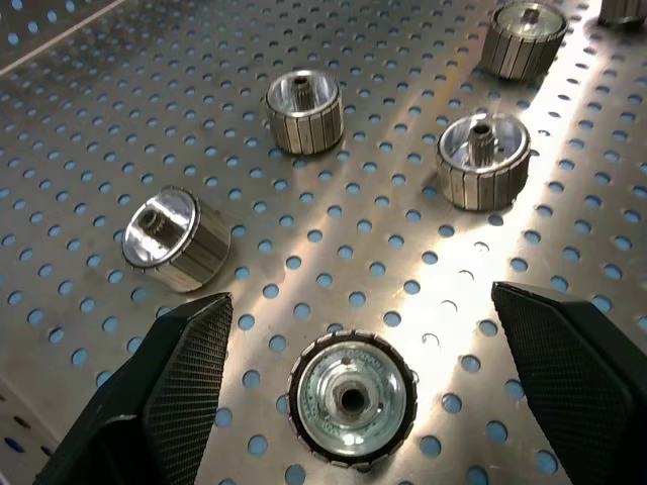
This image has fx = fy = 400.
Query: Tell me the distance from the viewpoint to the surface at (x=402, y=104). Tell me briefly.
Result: Somewhere near 23.9 centimeters.
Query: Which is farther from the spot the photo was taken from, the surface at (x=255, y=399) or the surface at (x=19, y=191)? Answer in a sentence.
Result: It's the surface at (x=19, y=191).
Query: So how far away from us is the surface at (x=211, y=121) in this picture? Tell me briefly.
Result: Approximately 25.5 centimeters.
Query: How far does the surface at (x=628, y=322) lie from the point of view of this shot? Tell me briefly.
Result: 15.9 centimeters from the camera.
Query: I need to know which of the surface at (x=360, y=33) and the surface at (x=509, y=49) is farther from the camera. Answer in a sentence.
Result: The surface at (x=360, y=33) is the more distant one.
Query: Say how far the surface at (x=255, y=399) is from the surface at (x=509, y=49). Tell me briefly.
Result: ~22.9 centimeters
